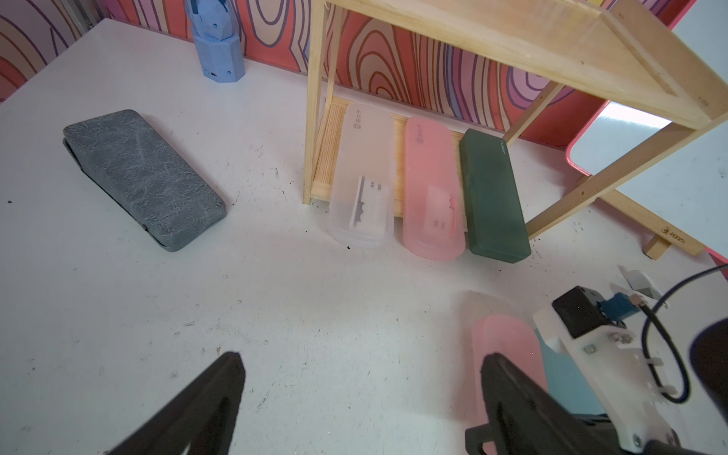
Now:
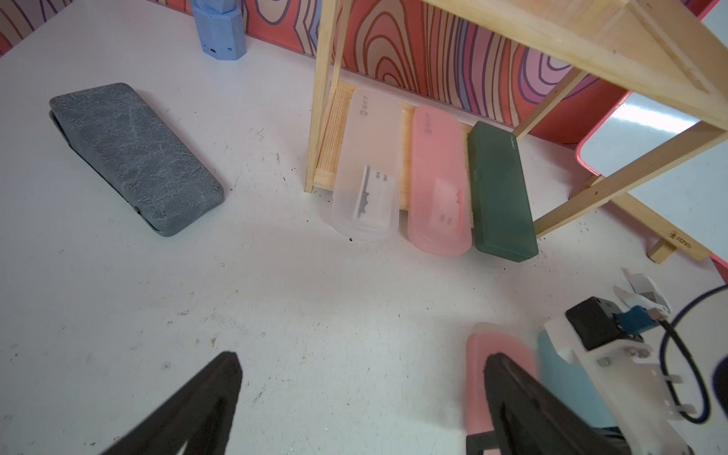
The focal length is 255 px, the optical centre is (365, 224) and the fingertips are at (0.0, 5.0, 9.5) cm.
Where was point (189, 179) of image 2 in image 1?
[193, 196]
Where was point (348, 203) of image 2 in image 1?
[345, 213]
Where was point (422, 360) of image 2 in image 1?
[421, 362]
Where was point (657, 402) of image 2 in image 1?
[640, 385]
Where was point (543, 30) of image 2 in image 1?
[513, 47]
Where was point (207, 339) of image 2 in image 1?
[212, 348]
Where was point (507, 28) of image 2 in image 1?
[479, 47]
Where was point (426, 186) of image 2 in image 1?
[419, 193]
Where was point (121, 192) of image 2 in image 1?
[130, 211]
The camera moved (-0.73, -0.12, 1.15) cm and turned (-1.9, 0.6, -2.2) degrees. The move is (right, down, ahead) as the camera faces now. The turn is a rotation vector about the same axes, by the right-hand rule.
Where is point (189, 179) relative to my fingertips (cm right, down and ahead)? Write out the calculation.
Match in image 1: (193, 196)
Lens distortion: small
Without the rotation = (193, 196) rotated by (1.9, -0.6, 2.2) degrees = (190, 180)
Shift in x = 190 - 189 = 1 px, too small to triangulate
Estimated depth ~ 24.9 cm
Right of the camera ~ -17.3 cm
Down from the camera ~ -4.1 cm
From the fingertips = (right, down, depth) - fingertips = (-17.3, -4.1, 24.9) - (0.0, 5.0, 9.5) = (-17.3, -9.1, 15.4) cm
Between the fingers? no
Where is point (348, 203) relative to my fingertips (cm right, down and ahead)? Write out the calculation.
Match in image 1: (345, 213)
Lens distortion: small
Without the rotation = (345, 213) rotated by (1.9, -0.6, 2.2) degrees = (343, 204)
Shift in x = 343 - 348 = -5 px, too small to triangulate
Estimated depth ~ 27.5 cm
Right of the camera ~ -1.8 cm
Down from the camera ~ -2.1 cm
From the fingertips = (right, down, depth) - fingertips = (-1.8, -2.1, 27.5) - (0.0, 5.0, 9.5) = (-1.8, -7.1, 18.0) cm
Between the fingers? no
